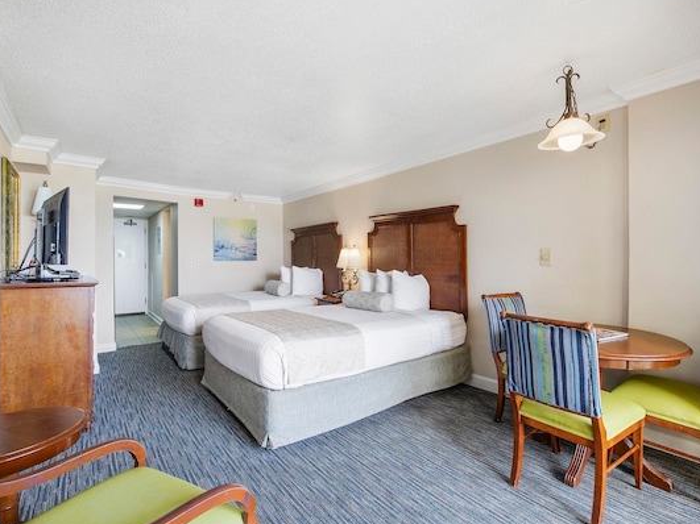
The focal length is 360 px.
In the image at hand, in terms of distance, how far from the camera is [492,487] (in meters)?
1.95

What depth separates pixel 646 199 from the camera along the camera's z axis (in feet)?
7.67

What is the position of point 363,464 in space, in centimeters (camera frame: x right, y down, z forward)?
(9, 126, 223)

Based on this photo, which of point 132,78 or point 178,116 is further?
point 178,116

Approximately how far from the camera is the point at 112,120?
316 centimetres

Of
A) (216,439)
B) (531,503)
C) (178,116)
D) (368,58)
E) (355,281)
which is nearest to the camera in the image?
(531,503)

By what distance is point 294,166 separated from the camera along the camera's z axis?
458 cm

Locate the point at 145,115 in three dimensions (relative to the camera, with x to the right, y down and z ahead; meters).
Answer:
(-1.65, -1.20, 3.03)

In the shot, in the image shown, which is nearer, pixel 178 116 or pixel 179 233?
pixel 178 116

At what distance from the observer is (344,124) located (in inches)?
126

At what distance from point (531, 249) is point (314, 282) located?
10.6ft

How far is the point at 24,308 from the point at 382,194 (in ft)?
11.7

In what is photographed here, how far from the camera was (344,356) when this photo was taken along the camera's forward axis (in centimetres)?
268

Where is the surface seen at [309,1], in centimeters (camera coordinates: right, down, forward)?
(-18, -121, 169)

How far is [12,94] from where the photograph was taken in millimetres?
2728

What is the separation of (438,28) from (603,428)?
2144 millimetres

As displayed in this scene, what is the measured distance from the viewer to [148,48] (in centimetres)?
210

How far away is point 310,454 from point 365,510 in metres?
0.64

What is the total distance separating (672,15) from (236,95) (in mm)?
2601

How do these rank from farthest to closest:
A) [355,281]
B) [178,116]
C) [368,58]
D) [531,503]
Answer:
[355,281]
[178,116]
[368,58]
[531,503]

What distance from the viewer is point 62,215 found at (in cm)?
277

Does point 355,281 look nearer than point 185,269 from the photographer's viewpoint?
Yes

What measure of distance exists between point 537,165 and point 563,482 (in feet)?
7.83
